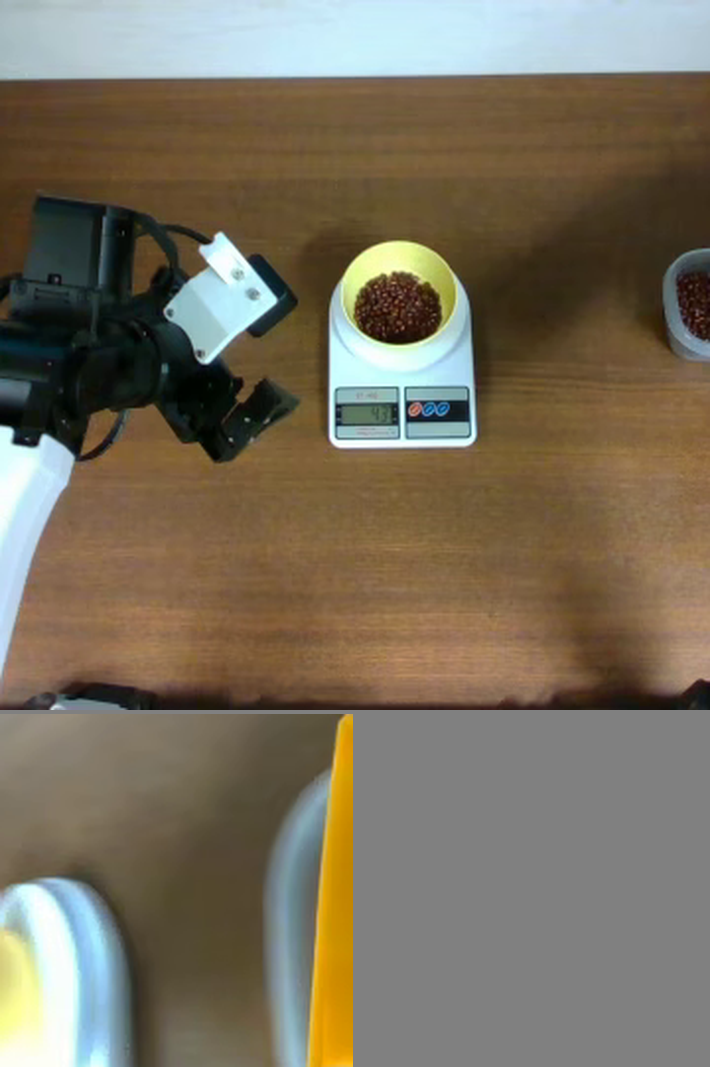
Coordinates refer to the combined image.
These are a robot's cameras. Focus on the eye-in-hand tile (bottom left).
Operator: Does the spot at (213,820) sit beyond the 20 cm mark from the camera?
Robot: yes
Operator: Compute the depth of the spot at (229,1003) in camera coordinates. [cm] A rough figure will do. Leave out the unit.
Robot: 34
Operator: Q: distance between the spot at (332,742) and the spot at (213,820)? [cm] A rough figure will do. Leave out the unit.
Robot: 9
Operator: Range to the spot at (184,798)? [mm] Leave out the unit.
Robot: 390
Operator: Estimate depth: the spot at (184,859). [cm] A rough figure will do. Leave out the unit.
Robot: 39
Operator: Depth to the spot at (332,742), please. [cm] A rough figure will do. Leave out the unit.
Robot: 30
